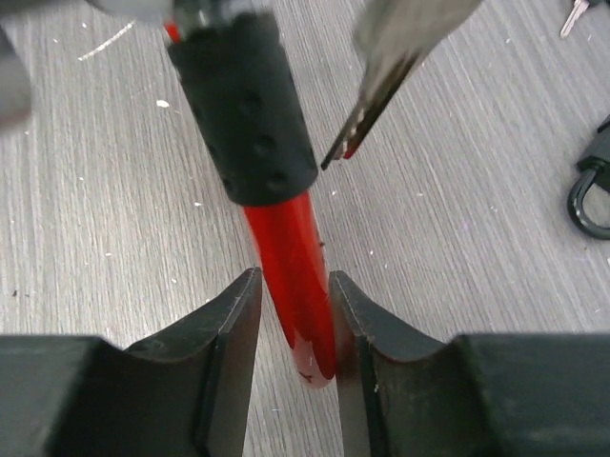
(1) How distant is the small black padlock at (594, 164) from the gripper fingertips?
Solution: Distance is 21.4 cm.
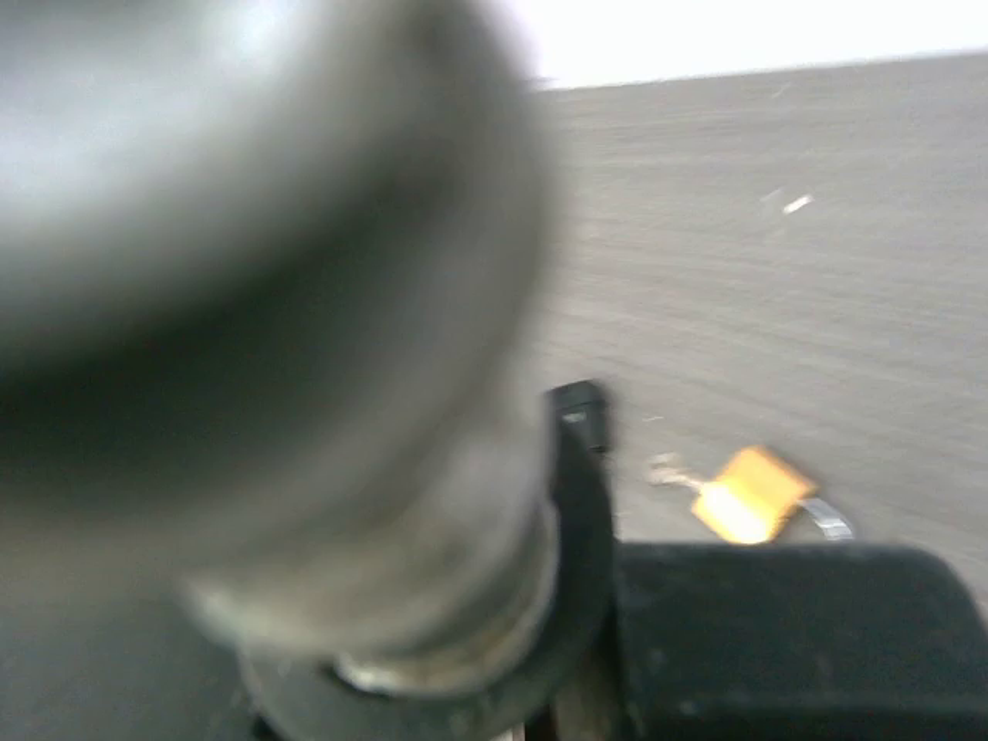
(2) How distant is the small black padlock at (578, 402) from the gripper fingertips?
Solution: Distance is 26.3 cm.
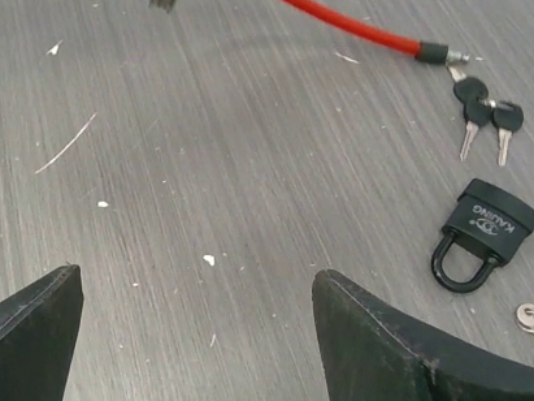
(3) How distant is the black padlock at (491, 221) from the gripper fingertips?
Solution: Distance is 32.3 cm.
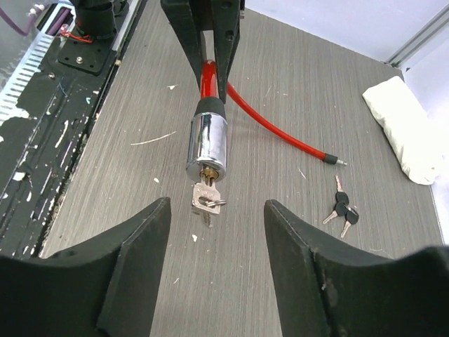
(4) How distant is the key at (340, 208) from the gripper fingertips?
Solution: Distance is 42.4 cm.
